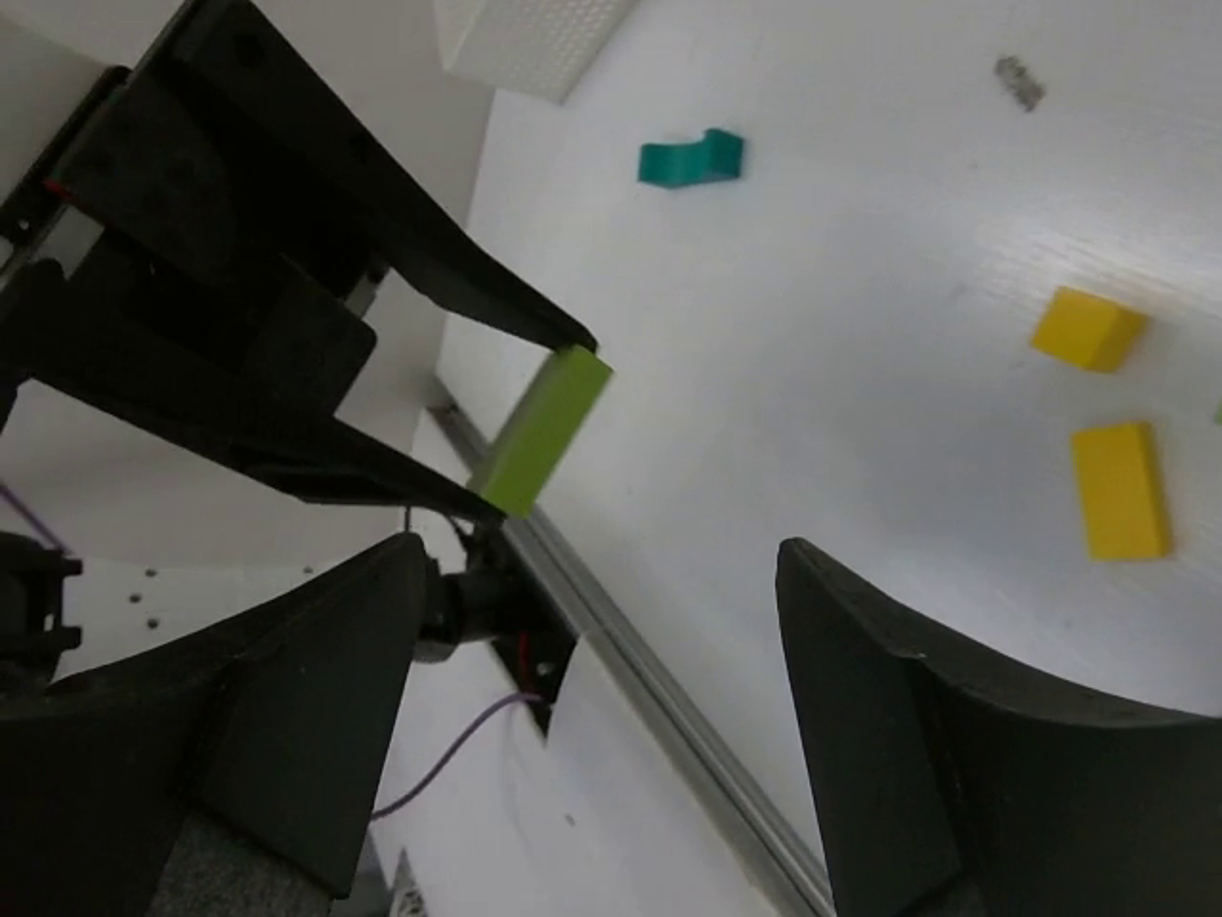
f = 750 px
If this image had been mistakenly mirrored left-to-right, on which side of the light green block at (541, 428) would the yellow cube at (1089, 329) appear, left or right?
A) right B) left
B)
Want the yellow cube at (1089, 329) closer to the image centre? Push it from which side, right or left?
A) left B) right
B)
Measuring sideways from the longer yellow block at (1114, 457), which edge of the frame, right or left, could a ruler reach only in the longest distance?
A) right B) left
B)
